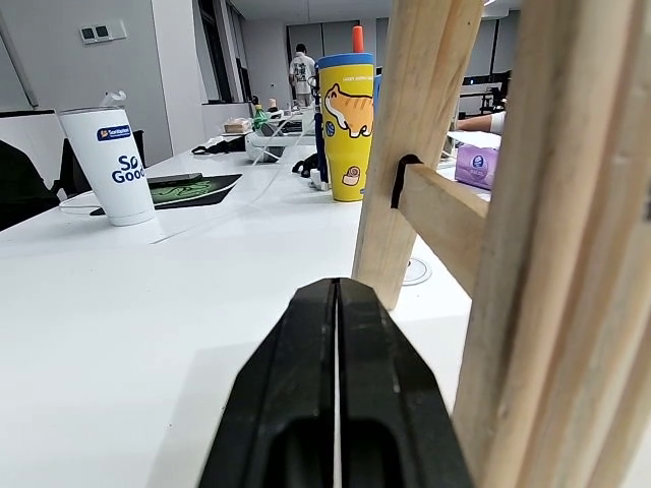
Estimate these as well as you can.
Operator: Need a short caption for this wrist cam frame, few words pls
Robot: Gripper facing a wooden frame on a white table
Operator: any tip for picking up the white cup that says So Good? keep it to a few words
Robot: Grip around the sides, keep it upright
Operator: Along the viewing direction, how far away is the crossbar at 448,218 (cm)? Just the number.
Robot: 10.3
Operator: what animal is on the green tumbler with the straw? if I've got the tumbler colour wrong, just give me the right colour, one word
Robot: Yellow
